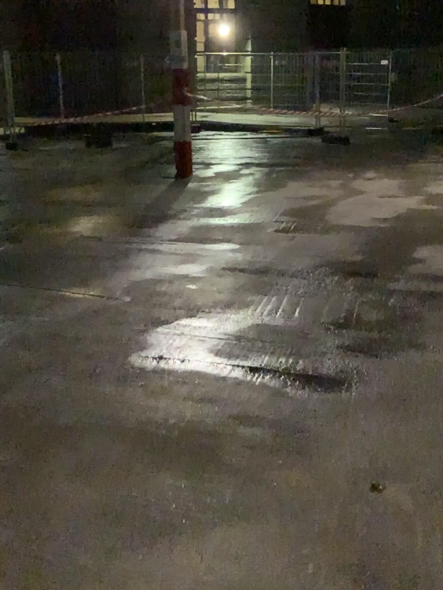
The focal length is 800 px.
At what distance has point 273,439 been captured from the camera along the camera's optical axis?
3.03 metres

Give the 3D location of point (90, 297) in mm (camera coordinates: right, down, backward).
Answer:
(-808, 15, -4957)

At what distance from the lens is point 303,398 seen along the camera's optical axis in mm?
3412

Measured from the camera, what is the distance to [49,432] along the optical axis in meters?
3.09

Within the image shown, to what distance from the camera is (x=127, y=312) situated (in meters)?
4.67

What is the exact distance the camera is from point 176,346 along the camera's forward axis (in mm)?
4092

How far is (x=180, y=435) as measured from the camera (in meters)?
3.06

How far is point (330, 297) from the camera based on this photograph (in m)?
4.93

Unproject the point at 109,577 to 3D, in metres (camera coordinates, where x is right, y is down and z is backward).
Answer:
(-0.30, 0.76, -2.20)

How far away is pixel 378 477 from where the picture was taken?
107 inches

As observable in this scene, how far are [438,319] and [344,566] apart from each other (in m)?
2.49

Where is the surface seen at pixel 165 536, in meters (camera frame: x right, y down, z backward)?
(-0.16, 0.71, -2.39)

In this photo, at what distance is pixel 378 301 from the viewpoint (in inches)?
191
